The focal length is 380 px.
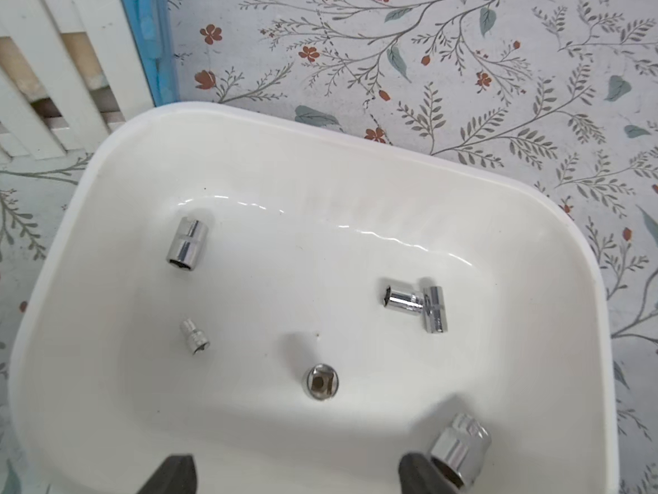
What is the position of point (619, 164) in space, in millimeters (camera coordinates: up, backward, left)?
(56, -290, -210)

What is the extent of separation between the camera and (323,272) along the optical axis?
221mm

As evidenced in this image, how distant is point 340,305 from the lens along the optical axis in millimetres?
217

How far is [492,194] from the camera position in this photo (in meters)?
0.196

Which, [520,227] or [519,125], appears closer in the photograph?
[520,227]

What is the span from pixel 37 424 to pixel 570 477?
0.746 feet

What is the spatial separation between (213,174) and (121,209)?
0.050 meters

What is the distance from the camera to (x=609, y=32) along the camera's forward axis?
334mm

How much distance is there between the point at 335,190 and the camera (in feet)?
0.705

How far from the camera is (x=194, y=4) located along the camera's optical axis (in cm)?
27.3

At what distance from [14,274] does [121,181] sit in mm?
86

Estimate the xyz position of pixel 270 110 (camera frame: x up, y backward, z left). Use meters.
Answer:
(0.086, -0.255, 0.040)

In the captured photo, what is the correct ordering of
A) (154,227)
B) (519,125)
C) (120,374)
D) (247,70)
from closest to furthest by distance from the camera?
1. (120,374)
2. (154,227)
3. (247,70)
4. (519,125)

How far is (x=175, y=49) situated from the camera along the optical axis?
259mm

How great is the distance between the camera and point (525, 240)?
0.720ft

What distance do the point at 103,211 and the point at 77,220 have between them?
0.019m

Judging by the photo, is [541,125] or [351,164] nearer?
[351,164]

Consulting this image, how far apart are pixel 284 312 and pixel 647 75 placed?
34.4cm

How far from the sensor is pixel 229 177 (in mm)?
212

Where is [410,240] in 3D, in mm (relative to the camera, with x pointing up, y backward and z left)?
(3, -235, -49)

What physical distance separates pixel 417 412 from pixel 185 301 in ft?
0.457

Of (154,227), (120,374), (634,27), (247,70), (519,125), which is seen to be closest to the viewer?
(120,374)

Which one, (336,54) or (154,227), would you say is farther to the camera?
(336,54)
